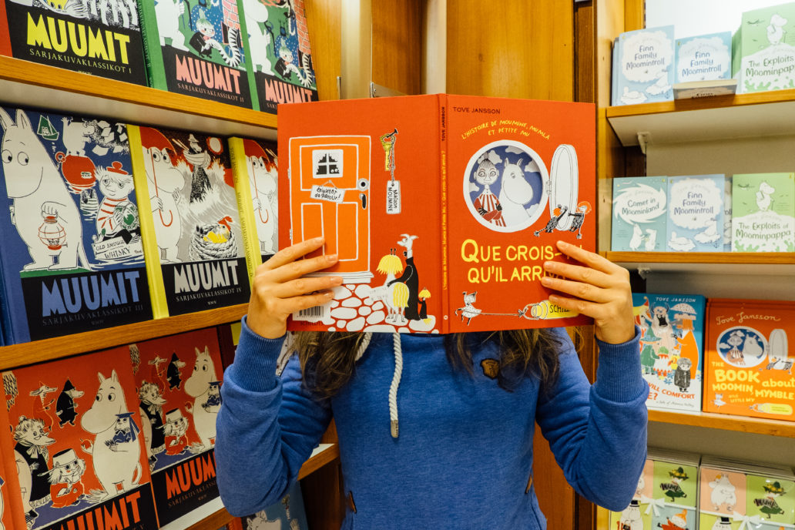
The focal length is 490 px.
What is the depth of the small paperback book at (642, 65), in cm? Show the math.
Edges: (642, 29), (642, 103)
True span ≈ 19.7 cm
Span in the image = 103 − 29 = 74 px
Distance = focal length × true span ÷ span in the image = 490 × 19.7 ÷ 74 = 130.4 cm
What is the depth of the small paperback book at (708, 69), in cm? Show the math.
Edges: (705, 34), (705, 96)
True span ≈ 16.1 cm
Span in the image = 96 − 34 = 62 px
Distance = focal length × true span ÷ span in the image = 490 × 16.1 ÷ 62 = 127.2 cm
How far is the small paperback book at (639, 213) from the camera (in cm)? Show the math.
Edges: (639, 177), (639, 251)
True span ≈ 19.9 cm
Span in the image = 251 − 177 = 74 px
Distance = focal length × true span ÷ span in the image = 490 × 19.9 ÷ 74 = 131.8 cm
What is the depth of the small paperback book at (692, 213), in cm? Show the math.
Edges: (695, 175), (695, 251)
True span ≈ 19.8 cm
Span in the image = 251 − 175 = 76 px
Distance = focal length × true span ÷ span in the image = 490 × 19.8 ÷ 76 = 127.7 cm
